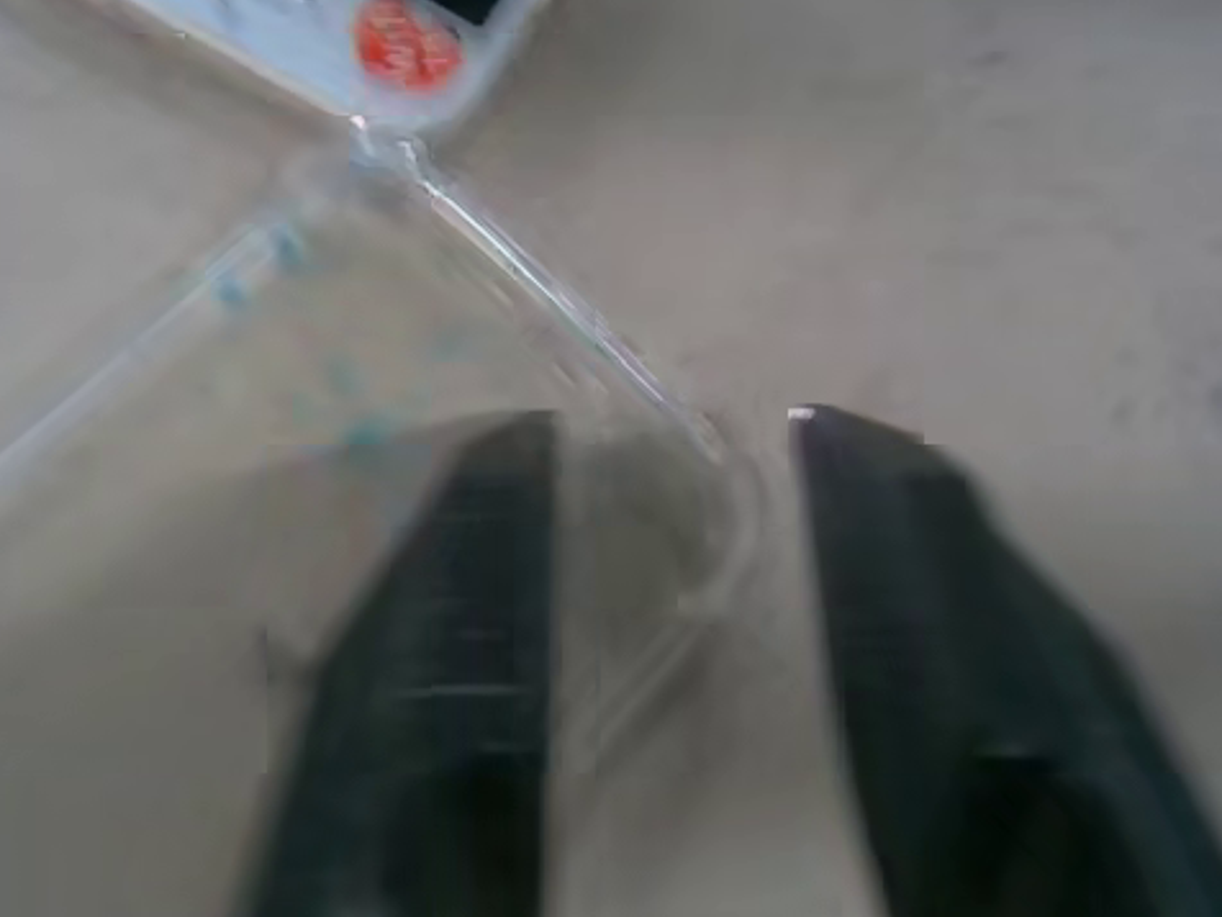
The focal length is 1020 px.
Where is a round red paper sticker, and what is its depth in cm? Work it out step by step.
Location: (409, 55)
Edge pixels: (358, 16), (449, 79)
Apparent size = sqrt((449 - 358)**2 + (79 - 16)**2) = 111 px
Real size ~ 1.2 cm
Distance from the camera = focal length * real size / apparent size = 1020 * 1.2 / 111 = 11.0 cm
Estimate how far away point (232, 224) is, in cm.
10.5
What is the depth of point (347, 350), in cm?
10.5
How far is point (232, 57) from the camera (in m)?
0.105
